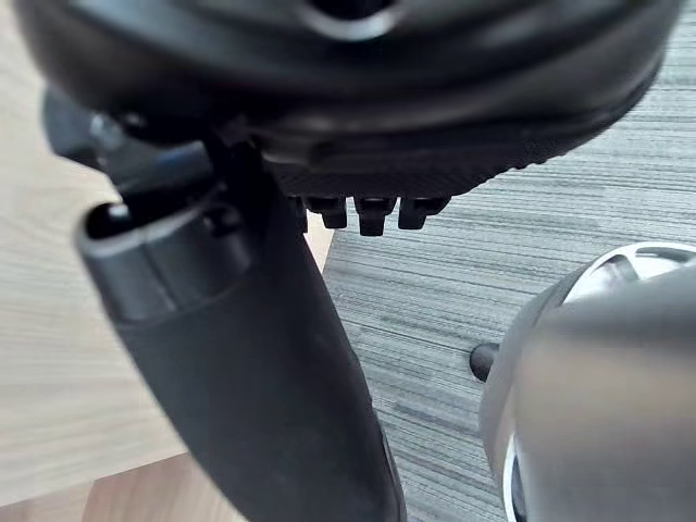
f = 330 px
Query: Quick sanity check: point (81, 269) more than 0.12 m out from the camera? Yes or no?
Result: Yes
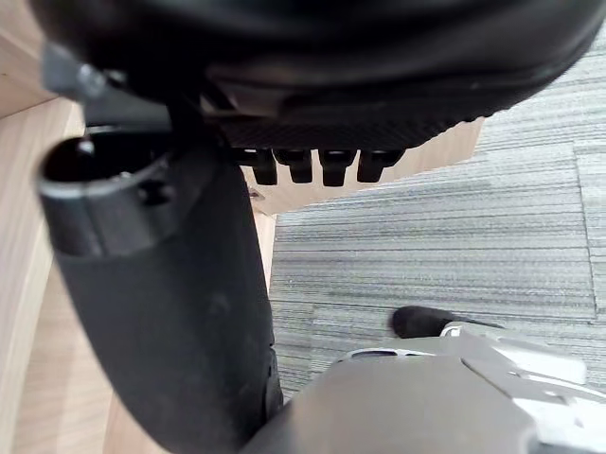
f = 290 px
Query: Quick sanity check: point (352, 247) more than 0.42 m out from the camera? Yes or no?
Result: Yes
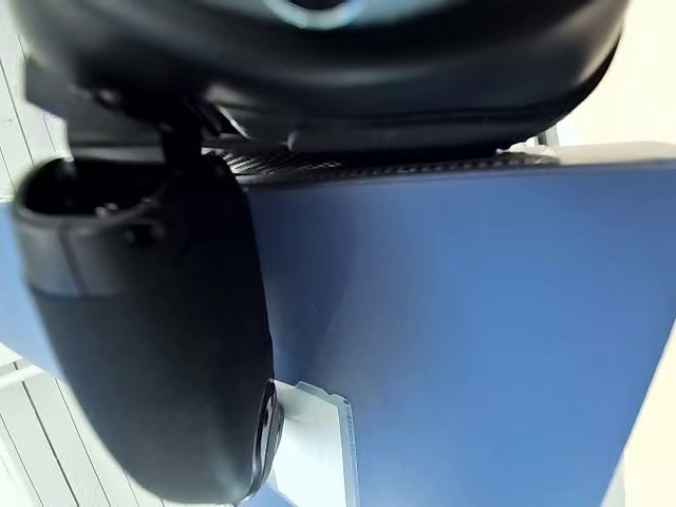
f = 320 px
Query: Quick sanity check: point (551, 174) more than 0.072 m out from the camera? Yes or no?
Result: No
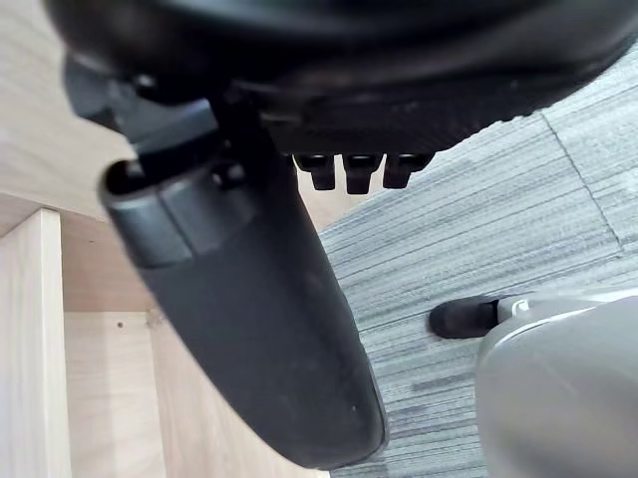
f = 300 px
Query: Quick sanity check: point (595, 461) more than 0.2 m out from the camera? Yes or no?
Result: No
